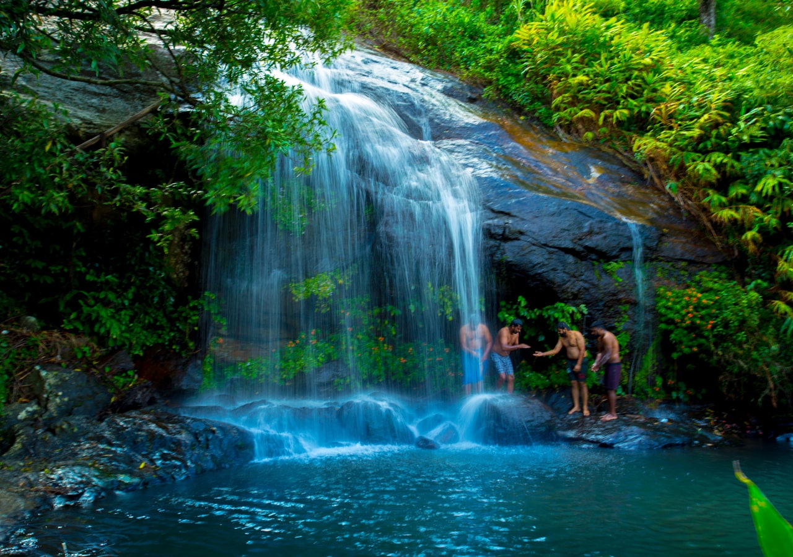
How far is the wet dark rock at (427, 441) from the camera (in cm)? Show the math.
Endpoints: (415, 439), (438, 448)
Actual size: about 35.8 cm
Size in the image = sqrt((438 - 415)^2 + (448 - 439)^2) = 25 px
Focal length: about 550 px
Distance = focal length * actual size / size in the image = 550 * 35.8 / 25 = 787.6 cm
